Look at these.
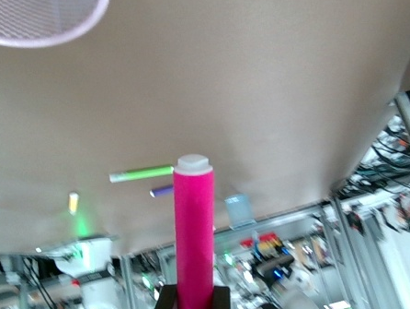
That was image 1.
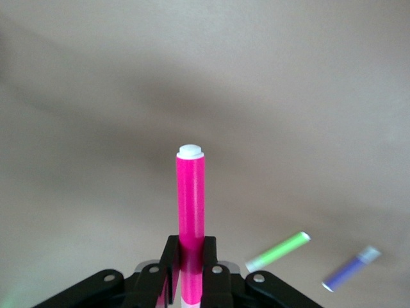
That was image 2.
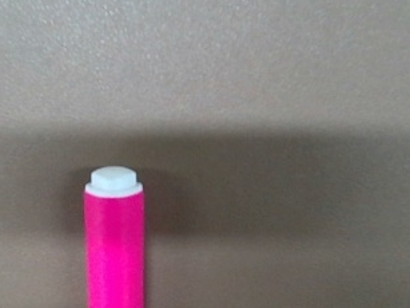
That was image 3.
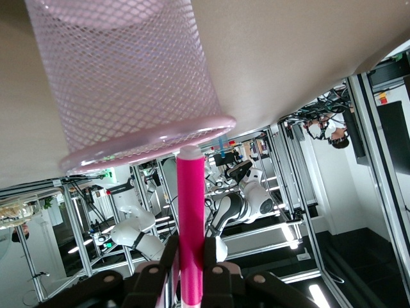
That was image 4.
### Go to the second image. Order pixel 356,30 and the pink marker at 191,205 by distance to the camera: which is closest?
pink marker at 191,205

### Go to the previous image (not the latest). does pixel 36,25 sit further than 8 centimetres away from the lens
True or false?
true

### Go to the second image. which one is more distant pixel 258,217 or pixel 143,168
pixel 258,217

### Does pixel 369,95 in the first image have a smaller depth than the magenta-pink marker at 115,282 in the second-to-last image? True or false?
false

